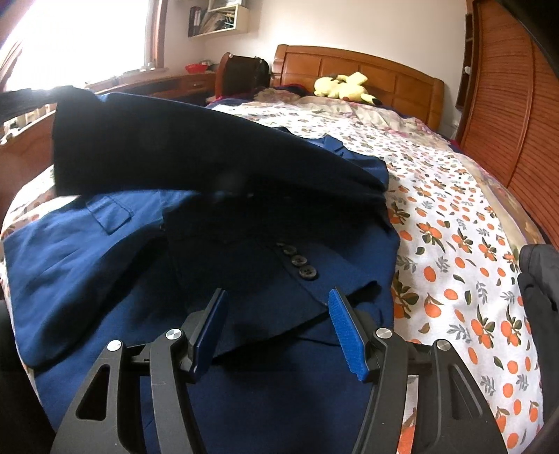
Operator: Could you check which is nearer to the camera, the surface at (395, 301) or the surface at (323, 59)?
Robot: Of the surface at (323, 59) and the surface at (395, 301), the one nearer the lens is the surface at (395, 301).
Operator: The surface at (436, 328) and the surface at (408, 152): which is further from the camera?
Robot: Between the surface at (436, 328) and the surface at (408, 152), the object deeper in the scene is the surface at (408, 152).
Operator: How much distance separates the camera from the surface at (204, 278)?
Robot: In camera coordinates, the surface at (204, 278) has a depth of 15.8 centimeters.
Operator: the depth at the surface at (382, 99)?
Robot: The surface at (382, 99) lies at roughly 131.1 centimeters from the camera.
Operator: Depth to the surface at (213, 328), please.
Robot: The camera is separated from the surface at (213, 328) by 8.9 centimeters.
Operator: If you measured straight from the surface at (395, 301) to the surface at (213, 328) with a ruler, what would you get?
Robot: A string stretched from the surface at (395, 301) to the surface at (213, 328) would measure 16.8 centimeters.
